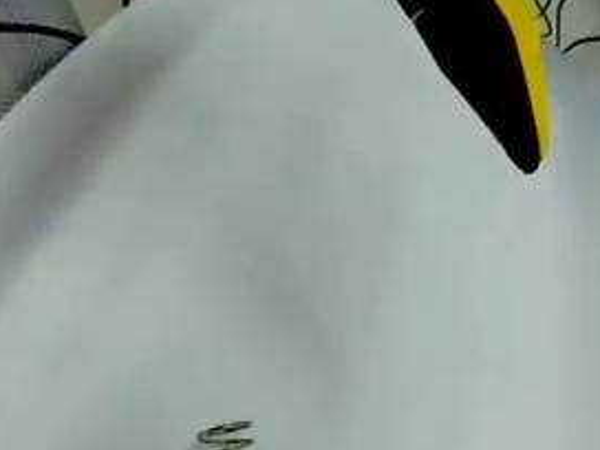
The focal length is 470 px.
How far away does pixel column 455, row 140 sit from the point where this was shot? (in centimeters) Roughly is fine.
about 24 centimeters
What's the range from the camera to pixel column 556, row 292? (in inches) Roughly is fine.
about 8 inches
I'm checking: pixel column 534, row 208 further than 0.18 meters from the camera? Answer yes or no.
yes
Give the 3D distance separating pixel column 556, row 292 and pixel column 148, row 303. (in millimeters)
about 183 millimeters
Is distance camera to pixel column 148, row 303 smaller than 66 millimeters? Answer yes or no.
no
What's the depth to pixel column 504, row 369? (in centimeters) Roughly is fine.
about 17 centimeters
